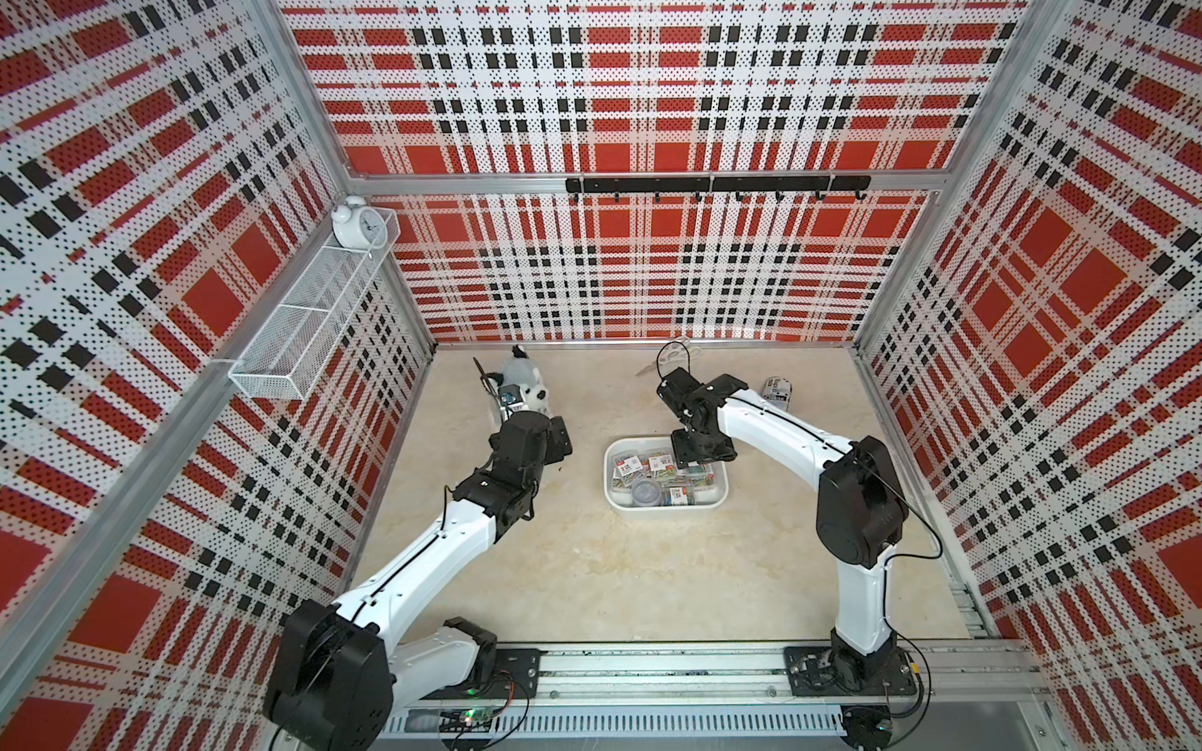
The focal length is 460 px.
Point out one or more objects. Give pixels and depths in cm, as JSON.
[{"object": "black hook rail", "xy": [695, 185], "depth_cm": 90.4}, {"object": "white alarm clock", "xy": [355, 226], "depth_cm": 81.1}, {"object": "white wire mesh shelf", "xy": [287, 360], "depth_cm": 69.5}, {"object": "aluminium base rail", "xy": [665, 694], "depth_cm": 74.1}]
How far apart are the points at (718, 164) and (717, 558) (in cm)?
77.1
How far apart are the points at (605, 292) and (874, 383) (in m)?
0.747
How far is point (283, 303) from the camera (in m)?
0.708
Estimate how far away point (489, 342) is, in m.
1.282
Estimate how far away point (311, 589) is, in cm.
81.6
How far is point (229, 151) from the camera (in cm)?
66.1
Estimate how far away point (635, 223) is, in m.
1.015
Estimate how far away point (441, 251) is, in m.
1.058
